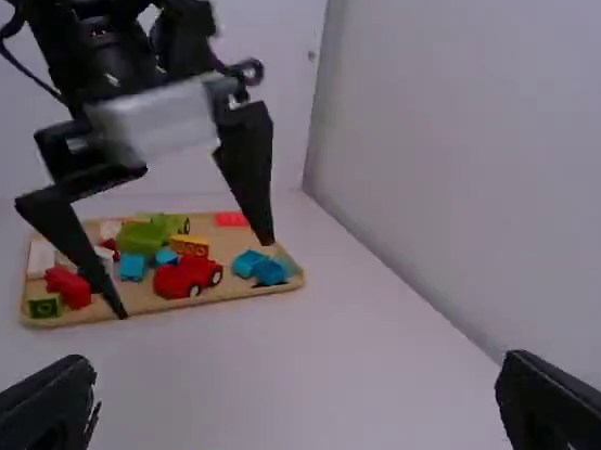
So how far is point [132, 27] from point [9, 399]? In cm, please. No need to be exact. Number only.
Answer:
22
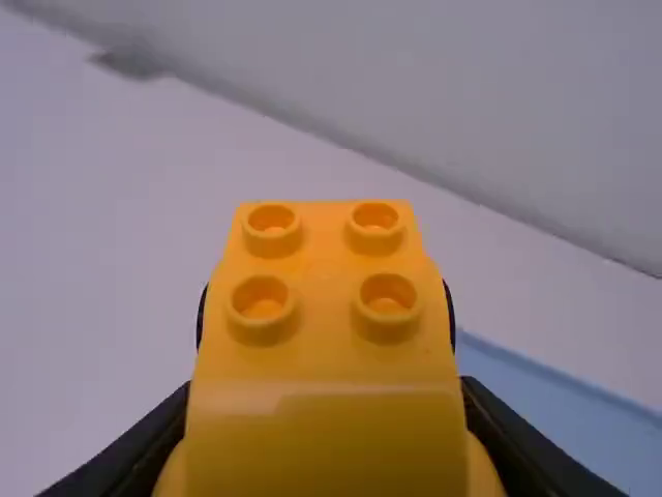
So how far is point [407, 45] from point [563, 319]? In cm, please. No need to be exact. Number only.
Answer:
29
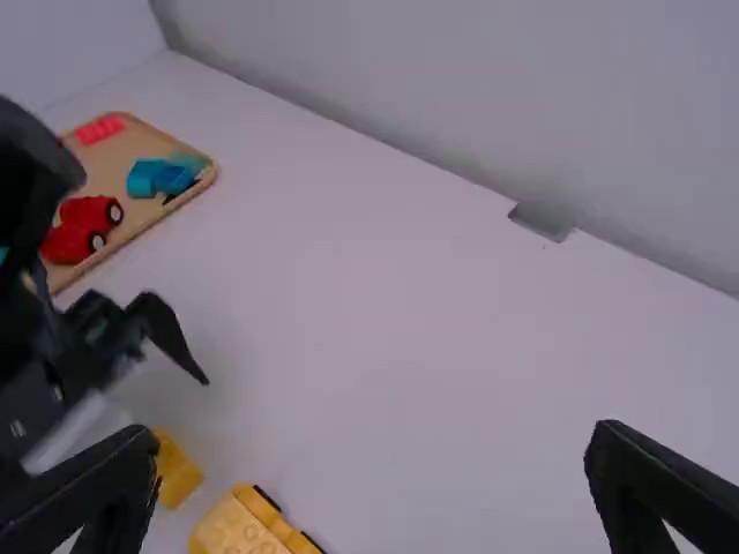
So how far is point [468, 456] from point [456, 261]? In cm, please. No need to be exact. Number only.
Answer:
20
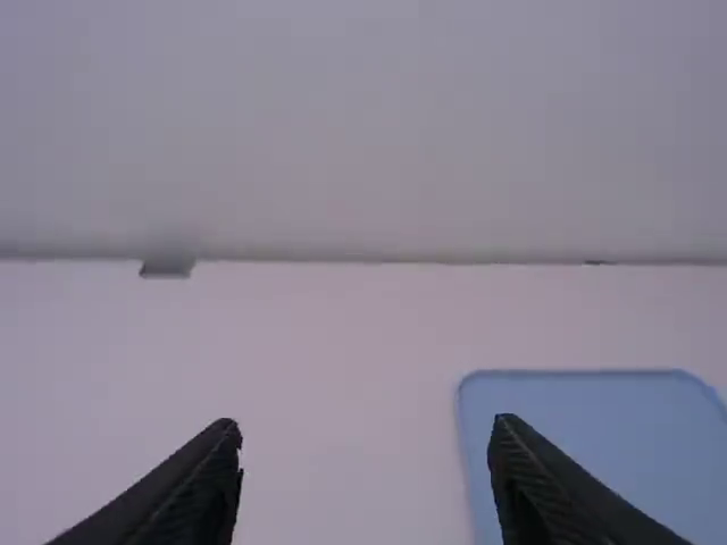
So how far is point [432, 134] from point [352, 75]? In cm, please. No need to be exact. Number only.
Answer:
11
